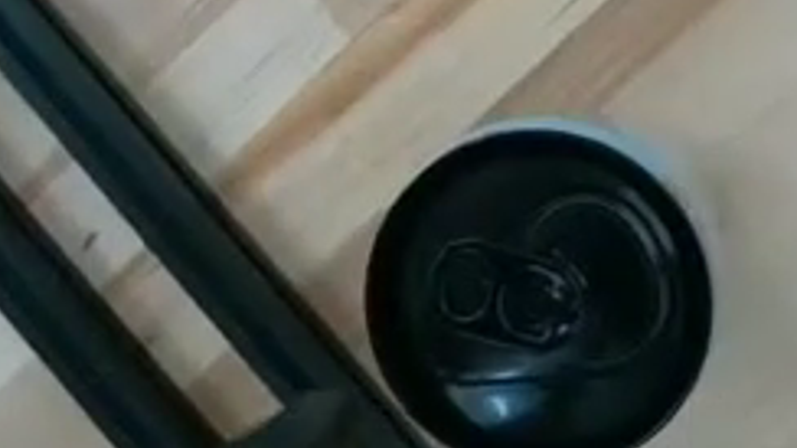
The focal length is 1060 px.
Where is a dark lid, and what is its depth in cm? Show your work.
Position in the image: (540, 299)
Opposite edges: (367, 302), (710, 302)
Apparent size = 710 − 367 = 343 px
Real size ≈ 5.4 cm
Depth = focal length × real size ÷ apparent size = 1060 × 5.4 ÷ 343 = 16.7 cm
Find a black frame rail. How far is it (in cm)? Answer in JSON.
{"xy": [119, 155], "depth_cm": 32.6}
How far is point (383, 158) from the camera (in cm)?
32.7
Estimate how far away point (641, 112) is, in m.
0.31
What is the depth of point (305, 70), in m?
0.33
